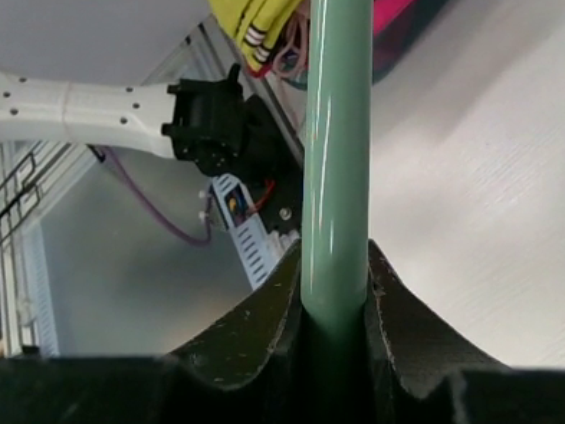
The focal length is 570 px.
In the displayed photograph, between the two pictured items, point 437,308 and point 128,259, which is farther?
point 128,259

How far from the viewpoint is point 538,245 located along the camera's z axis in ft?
1.50

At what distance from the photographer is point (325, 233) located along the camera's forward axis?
0.342 feet

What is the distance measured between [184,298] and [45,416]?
2.300ft

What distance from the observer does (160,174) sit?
0.82 m

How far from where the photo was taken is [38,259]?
3.127ft

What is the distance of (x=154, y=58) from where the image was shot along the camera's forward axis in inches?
35.09

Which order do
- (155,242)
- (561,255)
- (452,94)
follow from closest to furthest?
(561,255) → (452,94) → (155,242)

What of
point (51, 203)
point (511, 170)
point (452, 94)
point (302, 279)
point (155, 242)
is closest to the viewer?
point (302, 279)

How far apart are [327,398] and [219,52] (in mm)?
771

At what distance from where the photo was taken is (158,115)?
570mm

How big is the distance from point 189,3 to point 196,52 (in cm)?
7.2

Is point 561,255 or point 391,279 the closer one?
point 391,279

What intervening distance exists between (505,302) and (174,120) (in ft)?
1.17

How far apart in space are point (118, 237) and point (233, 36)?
1.323ft

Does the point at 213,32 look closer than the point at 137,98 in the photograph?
No

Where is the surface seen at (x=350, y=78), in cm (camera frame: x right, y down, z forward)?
(1.3, -2.5, 10.4)

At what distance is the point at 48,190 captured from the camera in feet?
3.29

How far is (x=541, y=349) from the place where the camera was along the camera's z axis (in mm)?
437

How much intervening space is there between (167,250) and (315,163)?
2.235 feet

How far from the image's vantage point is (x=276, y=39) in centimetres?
55.0

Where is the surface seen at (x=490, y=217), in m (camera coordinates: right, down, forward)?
(0.188, 0.005, 0.492)

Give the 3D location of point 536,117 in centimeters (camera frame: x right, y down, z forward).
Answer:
(23.2, -8.6, 48.7)
